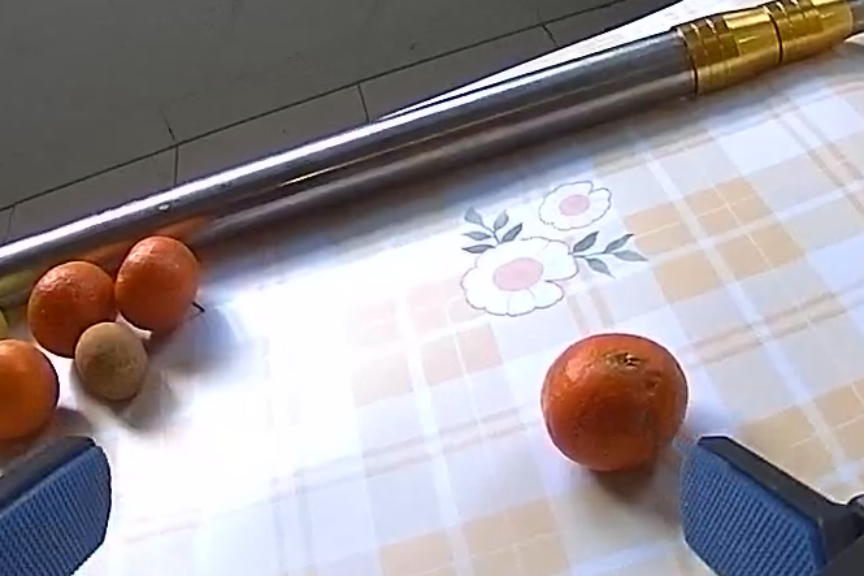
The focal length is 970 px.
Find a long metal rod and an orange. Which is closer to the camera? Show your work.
Long metal rod: pixel (682, 63), depth ≈ 37.1 cm
Orange: pixel (609, 392), depth ≈ 23.8 cm
Depths: 23.8 < 37.1
Answer: orange
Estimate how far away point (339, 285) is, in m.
0.348
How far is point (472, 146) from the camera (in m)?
0.378
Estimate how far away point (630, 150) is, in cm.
36.0
